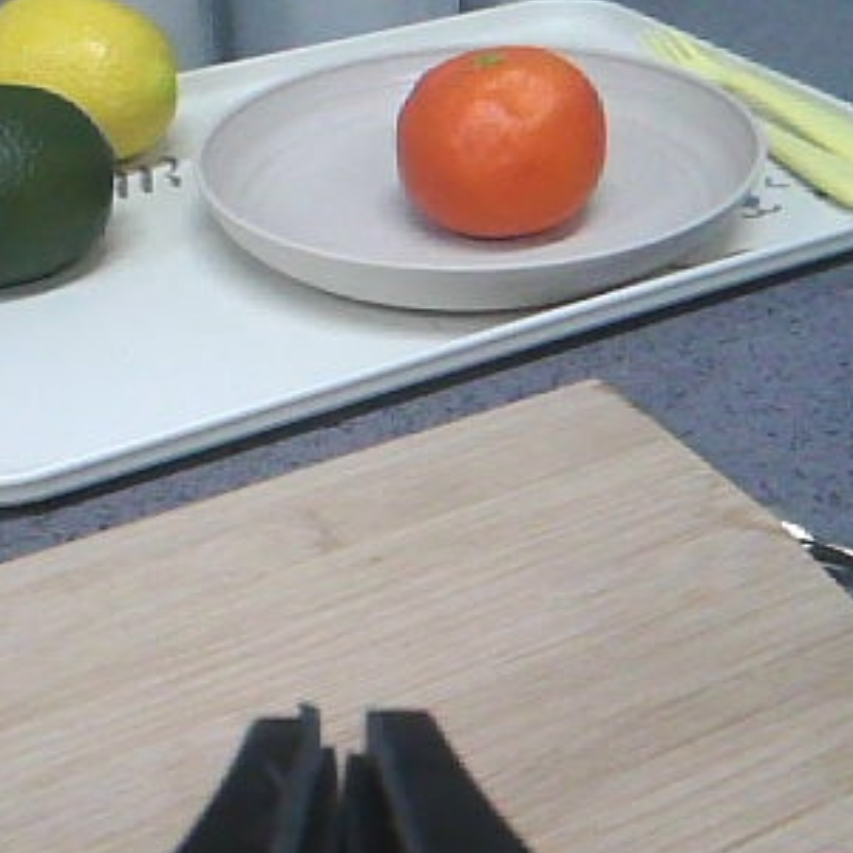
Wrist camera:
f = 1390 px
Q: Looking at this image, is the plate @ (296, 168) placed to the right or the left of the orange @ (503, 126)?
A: left
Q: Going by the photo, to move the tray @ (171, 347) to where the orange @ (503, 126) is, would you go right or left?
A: right
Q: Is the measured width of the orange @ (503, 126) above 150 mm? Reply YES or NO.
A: NO
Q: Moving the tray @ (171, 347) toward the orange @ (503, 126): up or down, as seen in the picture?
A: up
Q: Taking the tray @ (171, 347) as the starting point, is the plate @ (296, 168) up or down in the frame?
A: up
